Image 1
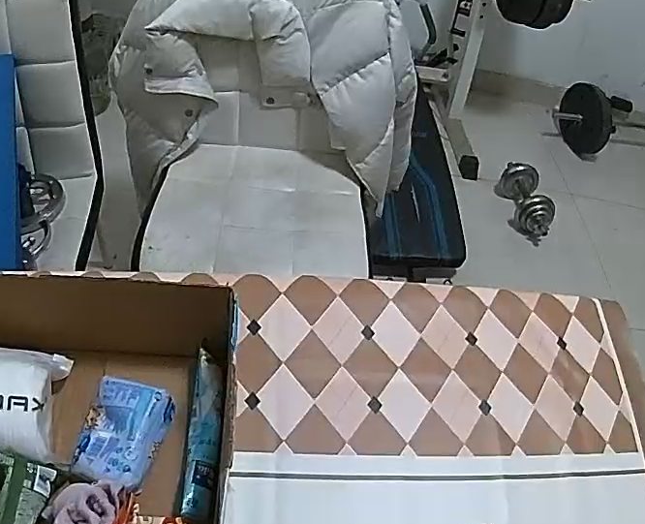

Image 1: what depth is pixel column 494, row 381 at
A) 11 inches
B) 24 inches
B
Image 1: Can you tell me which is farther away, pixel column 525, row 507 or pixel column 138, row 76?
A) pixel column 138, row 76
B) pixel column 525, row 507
A
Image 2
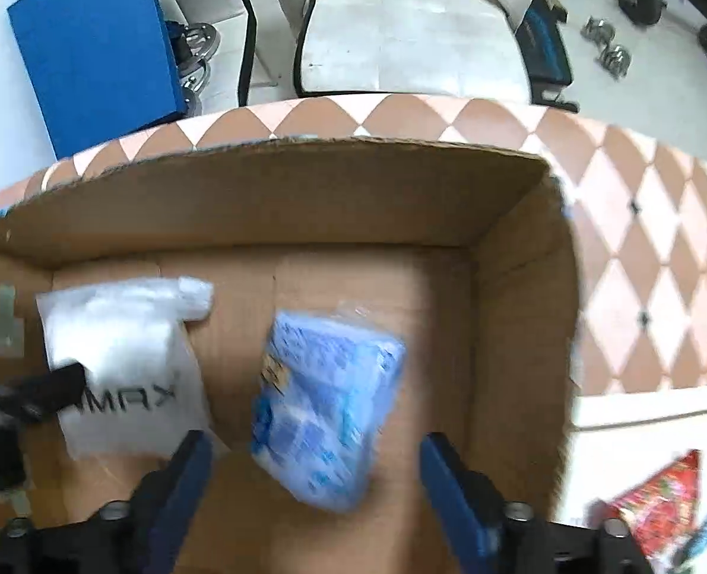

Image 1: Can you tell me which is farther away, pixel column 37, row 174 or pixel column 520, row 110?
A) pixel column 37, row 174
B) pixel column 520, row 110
B
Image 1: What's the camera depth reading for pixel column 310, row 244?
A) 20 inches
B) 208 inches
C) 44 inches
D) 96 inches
C
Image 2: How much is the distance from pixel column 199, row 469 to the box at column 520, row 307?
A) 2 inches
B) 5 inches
B
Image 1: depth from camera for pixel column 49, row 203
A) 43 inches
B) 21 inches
A
